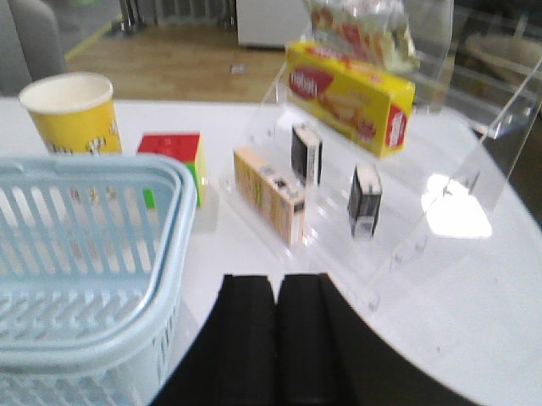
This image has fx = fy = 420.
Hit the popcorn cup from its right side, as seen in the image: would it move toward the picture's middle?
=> no
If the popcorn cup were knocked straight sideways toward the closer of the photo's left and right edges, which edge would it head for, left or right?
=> left
